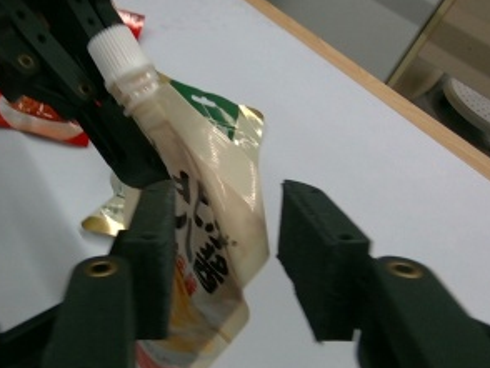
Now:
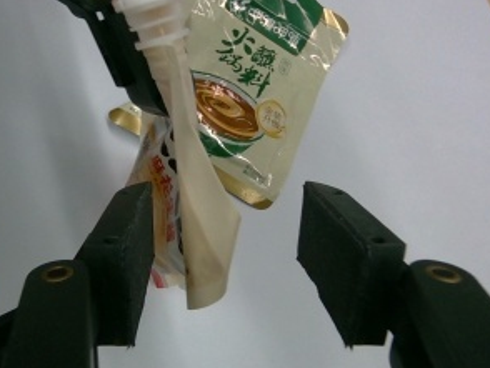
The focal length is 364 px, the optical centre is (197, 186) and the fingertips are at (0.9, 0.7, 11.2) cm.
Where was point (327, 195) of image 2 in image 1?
[303, 193]
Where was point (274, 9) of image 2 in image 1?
[200, 113]
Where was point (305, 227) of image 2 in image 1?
[284, 225]
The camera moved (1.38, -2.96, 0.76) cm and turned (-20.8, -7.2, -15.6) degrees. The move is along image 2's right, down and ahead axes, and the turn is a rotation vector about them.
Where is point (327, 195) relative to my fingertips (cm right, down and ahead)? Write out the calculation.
Same point in image 1: (303, 193)
Lens distortion: small
Corrected for the turn = (303, 193) rotated by (20.8, 7.2, 15.6) degrees = (374, 93)
Shift in y = 93 - 195 = -102 px
Pixels from centre = 93 - 186 = -93 px
Depth = (focal length * move down - pixels from centre * move ahead) / shift = (364 * (-2.96) - (-93) * 0.76) / (-102) = (-1077.44 - (-70.68)) / (-102) = -1006.76 / (-102) = 9.9 cm
Right of the camera = (x - centre x) * depth / focal length = (327 - 197) * 9.9 / 364 = 3.5 cm
Down from the camera = (y - centre y) * depth / focal length = (195 - 186) * 9.9 / 364 = 0.2 cm
Offset = (right, down, depth) - fingertips = (3.5, 0.2, 9.9) - (0.9, 0.7, 11.2) = (2.6, -0.5, -1.3) cm
Between the fingers? maybe
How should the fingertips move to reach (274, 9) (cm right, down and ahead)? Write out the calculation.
Same point in image 1: (200, 113)
Lens distortion: too large to triangulate
Depth by eye: about 28.6 cm
Right of the camera = (x - centre x) * depth / focal length = (274 - 197) * 28.6 / 364 = 6.1 cm
Down from the camera = (y - centre y) * depth / focal length = (9 - 186) * 28.6 / 364 = -13.9 cm
Offset = (right, down, depth) - fingertips = (6.1, -13.9, 28.6) - (0.9, 0.7, 11.2) = (5.2, -14.6, 17.4) cm
Between the fingers? no
